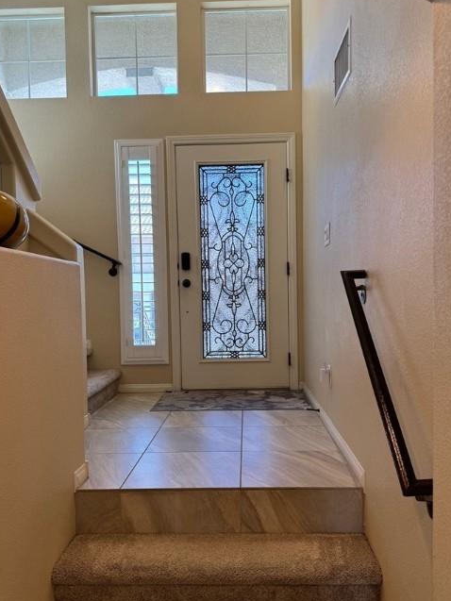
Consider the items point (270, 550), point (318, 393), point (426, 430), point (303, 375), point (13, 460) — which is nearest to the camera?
point (426, 430)

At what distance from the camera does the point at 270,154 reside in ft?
11.8

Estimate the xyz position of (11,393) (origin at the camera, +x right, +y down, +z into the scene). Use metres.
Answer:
(-0.62, 0.27, 1.34)

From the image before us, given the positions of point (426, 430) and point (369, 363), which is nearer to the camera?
point (426, 430)

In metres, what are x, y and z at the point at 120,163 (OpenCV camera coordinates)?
(-0.83, -1.07, 3.68)

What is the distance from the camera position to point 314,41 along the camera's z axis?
116 inches

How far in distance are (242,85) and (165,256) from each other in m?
1.47

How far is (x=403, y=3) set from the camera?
1256mm

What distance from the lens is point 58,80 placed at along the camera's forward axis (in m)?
3.71

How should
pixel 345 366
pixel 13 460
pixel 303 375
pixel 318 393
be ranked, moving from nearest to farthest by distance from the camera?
pixel 13 460 < pixel 345 366 < pixel 318 393 < pixel 303 375

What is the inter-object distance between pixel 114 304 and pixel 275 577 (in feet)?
8.38

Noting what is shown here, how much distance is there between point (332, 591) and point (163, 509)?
681mm

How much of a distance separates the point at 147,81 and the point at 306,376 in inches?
103

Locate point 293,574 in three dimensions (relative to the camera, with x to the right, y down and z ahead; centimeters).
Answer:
(24, 95, 154)

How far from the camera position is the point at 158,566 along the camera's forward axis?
159 centimetres

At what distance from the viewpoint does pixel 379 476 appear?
1495 mm

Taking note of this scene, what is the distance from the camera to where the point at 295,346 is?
3.61m

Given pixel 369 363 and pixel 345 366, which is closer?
pixel 369 363

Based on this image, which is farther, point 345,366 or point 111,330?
point 111,330

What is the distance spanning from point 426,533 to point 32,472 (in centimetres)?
116

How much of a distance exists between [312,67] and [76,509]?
2845 mm

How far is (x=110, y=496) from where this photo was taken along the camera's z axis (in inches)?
70.5

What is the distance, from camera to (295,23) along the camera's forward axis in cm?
362
